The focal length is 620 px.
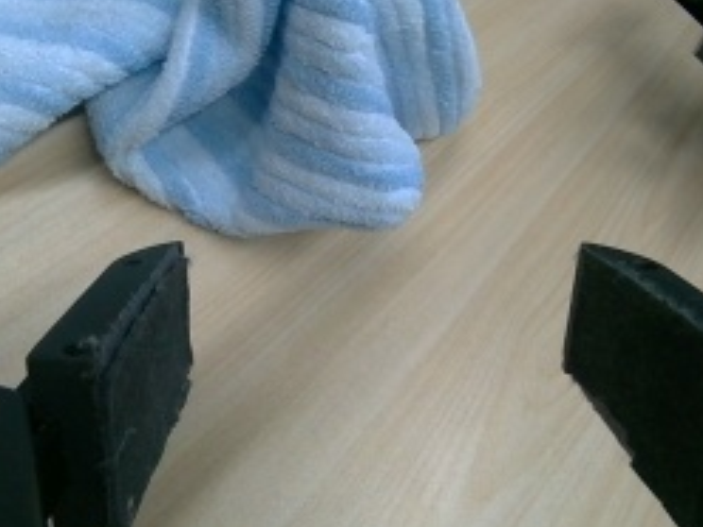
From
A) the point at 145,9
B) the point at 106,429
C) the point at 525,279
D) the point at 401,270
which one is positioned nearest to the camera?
the point at 106,429

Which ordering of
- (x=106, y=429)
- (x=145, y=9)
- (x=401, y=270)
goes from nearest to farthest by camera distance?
(x=106, y=429), (x=145, y=9), (x=401, y=270)

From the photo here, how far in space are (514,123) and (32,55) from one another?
193mm

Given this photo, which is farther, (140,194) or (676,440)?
(140,194)

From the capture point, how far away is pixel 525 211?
24.6 centimetres

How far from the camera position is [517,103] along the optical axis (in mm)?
277

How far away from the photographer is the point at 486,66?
28.0 centimetres

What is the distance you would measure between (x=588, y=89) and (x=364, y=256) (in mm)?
177

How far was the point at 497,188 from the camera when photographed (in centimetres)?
24.5

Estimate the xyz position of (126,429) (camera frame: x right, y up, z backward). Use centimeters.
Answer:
(-2.7, -2.0, -7.4)

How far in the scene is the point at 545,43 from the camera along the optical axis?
0.311 m

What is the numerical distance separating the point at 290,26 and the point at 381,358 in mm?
98

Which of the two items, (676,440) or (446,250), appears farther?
(446,250)

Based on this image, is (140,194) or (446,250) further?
(446,250)

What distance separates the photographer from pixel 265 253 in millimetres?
185

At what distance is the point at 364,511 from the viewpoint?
16.4cm

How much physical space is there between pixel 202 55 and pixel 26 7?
0.170ft

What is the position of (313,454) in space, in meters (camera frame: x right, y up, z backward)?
(-0.010, -0.051, -0.165)

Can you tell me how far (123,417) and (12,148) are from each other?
0.112m

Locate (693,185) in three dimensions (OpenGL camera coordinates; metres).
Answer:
(0.169, 0.039, -0.309)

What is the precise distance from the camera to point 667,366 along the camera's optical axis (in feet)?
0.259

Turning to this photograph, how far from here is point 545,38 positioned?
1.030ft

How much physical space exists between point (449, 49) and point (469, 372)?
99 millimetres
